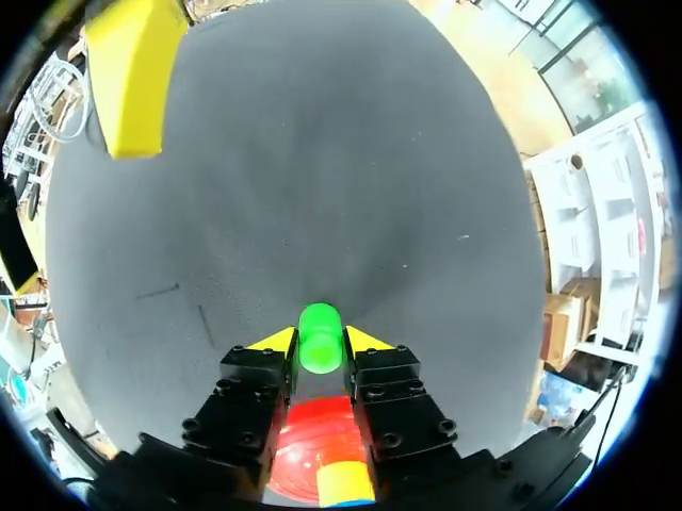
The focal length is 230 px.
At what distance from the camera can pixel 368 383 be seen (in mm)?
71

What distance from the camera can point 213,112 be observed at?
5.73 inches

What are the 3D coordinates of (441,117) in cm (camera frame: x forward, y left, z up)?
(15.0, -9.6, 11.2)

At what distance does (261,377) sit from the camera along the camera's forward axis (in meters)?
0.071

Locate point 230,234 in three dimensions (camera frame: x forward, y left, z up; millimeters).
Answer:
(145, 67, 10)

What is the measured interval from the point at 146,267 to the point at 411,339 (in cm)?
21.7

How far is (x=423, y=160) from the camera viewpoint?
0.149 m

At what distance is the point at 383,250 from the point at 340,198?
0.147 feet

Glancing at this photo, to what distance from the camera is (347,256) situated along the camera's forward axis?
0.481 ft

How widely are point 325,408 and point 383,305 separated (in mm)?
88

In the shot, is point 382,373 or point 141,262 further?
point 141,262

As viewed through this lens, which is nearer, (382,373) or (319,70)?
(382,373)

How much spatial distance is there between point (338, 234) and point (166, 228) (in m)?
0.133

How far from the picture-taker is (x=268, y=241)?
145 millimetres

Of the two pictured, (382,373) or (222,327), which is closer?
(382,373)

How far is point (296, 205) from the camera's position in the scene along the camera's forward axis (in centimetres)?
14.6

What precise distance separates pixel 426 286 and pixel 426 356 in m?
0.056

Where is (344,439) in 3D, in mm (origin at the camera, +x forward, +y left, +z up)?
(120, -12, -138)

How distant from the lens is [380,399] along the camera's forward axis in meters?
0.062

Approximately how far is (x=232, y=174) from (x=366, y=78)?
0.136m

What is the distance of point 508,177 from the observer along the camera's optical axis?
15.1 cm
